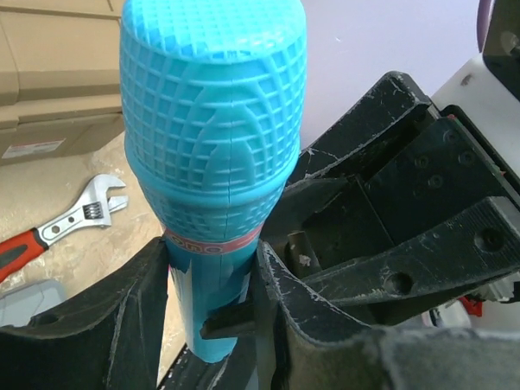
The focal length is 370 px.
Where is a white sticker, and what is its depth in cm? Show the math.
Pixel: (23, 150)
Endpoints: (4, 152), (59, 145)
Size in pixels = √((59 − 4)² + (152 − 145)²) = 55 px
Physical size ≈ 5.4 cm
Distance = focal length × physical size / size in pixels = 370 × 5.4 / 55 = 36.3 cm
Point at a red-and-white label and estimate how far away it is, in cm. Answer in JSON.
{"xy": [202, 247], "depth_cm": 11.1}
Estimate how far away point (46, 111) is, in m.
0.269
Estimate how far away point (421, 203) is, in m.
0.148
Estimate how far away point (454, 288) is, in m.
0.130
